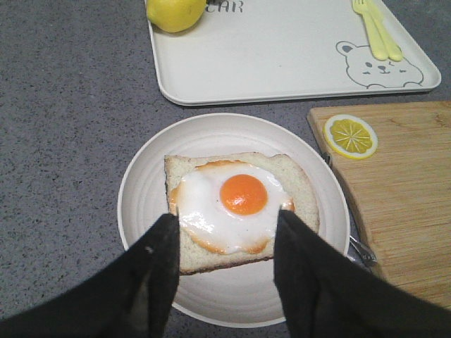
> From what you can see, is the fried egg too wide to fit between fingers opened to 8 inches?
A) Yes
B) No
B) No
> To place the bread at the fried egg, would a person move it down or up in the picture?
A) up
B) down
A) up
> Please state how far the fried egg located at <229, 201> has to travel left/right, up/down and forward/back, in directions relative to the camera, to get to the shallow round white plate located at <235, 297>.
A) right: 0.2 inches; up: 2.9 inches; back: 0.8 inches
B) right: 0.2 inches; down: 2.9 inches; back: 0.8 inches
B) right: 0.2 inches; down: 2.9 inches; back: 0.8 inches
